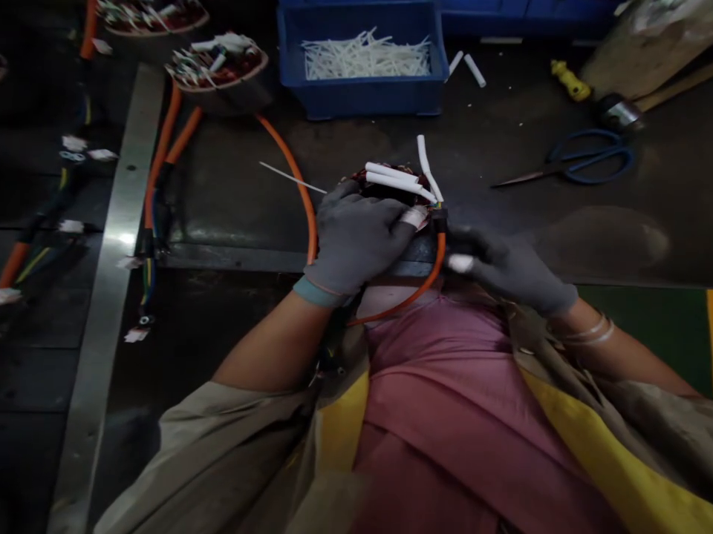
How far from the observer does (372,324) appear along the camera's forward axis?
0.42 meters

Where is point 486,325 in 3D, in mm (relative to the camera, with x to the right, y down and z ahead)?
(195, 120, 319)

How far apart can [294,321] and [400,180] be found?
0.708 ft

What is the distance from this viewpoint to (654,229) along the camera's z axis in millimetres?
226

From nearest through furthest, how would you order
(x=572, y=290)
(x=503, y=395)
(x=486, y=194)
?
(x=503, y=395) → (x=572, y=290) → (x=486, y=194)

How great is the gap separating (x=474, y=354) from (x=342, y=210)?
0.25 metres

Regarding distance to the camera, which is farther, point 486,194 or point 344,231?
point 486,194

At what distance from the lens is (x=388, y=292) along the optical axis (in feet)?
1.41

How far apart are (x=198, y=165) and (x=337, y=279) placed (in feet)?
1.06

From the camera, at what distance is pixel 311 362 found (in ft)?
0.89

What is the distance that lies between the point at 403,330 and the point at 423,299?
102 millimetres

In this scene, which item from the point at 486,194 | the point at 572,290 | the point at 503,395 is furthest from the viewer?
the point at 486,194

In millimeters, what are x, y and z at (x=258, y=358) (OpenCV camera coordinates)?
(-88, 115, 254)

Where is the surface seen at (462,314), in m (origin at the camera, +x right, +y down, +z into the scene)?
(0.173, 0.104, 0.354)

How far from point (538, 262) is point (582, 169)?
217mm

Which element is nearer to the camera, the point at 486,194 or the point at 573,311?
the point at 573,311

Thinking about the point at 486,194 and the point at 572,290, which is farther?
the point at 486,194

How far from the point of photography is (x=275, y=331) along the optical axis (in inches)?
9.88

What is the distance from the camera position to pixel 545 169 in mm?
262

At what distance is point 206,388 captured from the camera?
26.7 cm

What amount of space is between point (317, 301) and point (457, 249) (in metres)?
0.18

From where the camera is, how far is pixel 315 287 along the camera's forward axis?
238 mm

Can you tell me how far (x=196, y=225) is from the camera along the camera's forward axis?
38.6 centimetres
